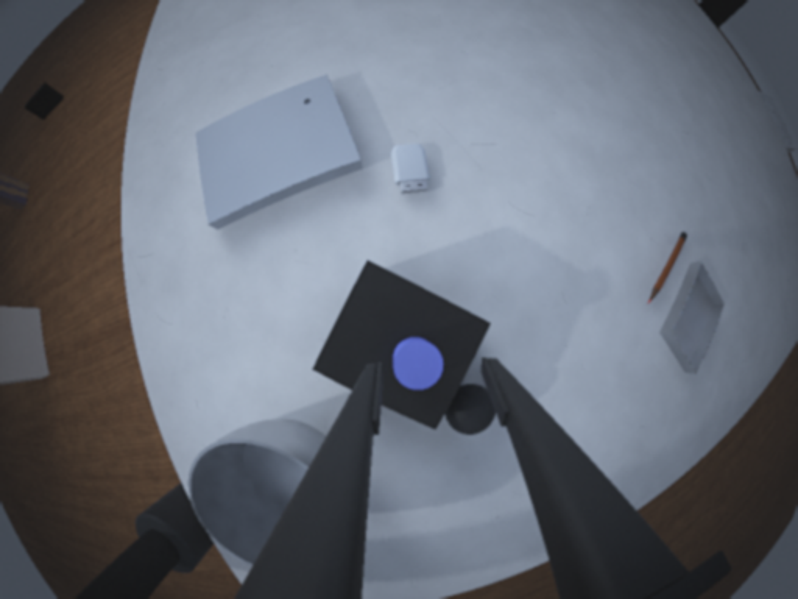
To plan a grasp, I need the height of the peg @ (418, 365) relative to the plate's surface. 0.025m
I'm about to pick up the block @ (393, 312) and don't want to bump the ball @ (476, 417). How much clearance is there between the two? 0.008m
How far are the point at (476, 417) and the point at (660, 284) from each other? 0.240m
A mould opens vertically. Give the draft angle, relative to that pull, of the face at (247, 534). 4 deg
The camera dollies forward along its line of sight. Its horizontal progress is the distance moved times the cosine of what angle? 87 deg
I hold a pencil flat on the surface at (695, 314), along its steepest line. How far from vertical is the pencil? 90 deg
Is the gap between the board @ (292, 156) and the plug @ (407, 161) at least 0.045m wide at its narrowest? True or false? False
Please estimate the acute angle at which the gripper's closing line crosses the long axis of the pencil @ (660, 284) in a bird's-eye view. 42 deg
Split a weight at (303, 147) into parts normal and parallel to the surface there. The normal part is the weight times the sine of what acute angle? 90 deg
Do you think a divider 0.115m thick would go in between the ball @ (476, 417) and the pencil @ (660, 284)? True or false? True
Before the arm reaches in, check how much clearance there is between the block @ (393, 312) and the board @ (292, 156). 0.088m
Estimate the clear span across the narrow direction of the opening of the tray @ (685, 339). 0.071m
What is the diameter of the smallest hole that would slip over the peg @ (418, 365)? 0.026m
